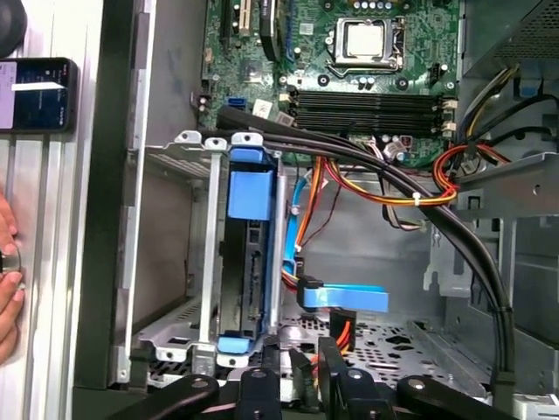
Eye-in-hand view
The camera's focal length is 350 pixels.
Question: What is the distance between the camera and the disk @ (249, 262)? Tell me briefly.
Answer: 19.6 centimetres or so.

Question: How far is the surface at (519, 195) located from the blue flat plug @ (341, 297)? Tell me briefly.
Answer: 15.1 centimetres or so.

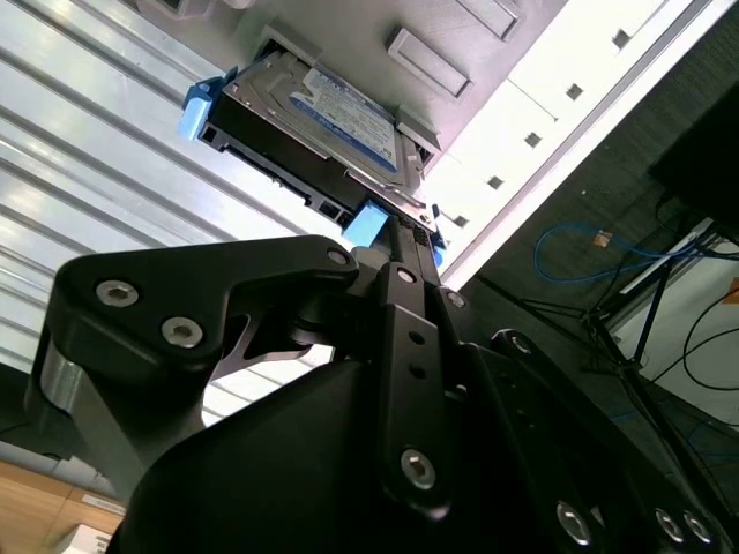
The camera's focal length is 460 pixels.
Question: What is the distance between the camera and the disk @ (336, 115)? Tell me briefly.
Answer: 22.1 centimetres or so.

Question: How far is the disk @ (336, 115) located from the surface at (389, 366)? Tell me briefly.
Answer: 16.8 centimetres or so.

